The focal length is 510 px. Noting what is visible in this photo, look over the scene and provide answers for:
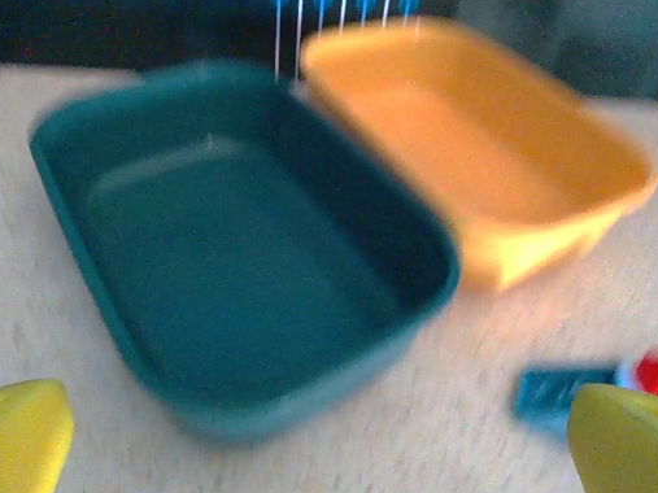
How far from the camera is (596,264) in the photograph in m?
0.34

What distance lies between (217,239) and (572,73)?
380 millimetres

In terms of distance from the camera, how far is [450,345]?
288 millimetres

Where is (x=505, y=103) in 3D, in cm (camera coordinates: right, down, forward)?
(14.3, -11.6, 40.8)

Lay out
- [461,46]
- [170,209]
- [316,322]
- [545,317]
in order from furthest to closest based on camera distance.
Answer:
[461,46]
[170,209]
[545,317]
[316,322]

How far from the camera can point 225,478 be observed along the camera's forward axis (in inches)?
8.95

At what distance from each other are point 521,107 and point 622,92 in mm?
176

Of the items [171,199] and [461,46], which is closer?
[171,199]

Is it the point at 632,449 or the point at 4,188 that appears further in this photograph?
the point at 4,188

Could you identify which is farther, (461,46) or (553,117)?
(461,46)

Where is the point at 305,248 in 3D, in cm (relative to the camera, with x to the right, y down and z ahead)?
(-1.5, 0.1, 32.2)

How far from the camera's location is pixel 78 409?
241 millimetres

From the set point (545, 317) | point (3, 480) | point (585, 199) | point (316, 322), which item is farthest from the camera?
point (585, 199)

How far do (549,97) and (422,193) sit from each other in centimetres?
17.5

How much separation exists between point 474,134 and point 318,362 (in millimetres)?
257

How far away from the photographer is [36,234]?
312 mm

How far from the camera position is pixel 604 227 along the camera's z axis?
12.10 inches

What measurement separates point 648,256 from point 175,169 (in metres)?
0.34

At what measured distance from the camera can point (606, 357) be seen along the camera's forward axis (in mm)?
292

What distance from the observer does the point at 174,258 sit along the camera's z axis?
306 mm

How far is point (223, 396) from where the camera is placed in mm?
250

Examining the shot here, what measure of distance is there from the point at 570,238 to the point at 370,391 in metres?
0.14

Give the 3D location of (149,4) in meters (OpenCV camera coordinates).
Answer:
(-0.153, -0.207, 0.416)
